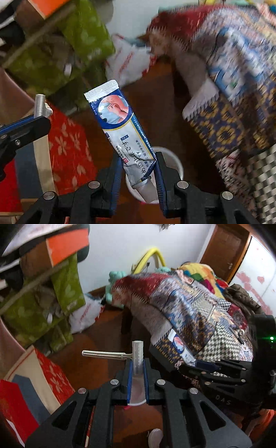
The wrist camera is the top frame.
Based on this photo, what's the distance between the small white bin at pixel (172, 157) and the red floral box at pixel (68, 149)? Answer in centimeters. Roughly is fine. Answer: 40 centimeters
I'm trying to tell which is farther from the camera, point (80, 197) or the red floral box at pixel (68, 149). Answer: the red floral box at pixel (68, 149)
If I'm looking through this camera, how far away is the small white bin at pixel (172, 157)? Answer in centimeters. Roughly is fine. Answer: 45 centimeters
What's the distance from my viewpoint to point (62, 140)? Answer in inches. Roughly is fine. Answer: 21 inches
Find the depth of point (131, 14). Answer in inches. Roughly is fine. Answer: 34 inches
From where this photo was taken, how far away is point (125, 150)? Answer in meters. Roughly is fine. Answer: 0.11 meters
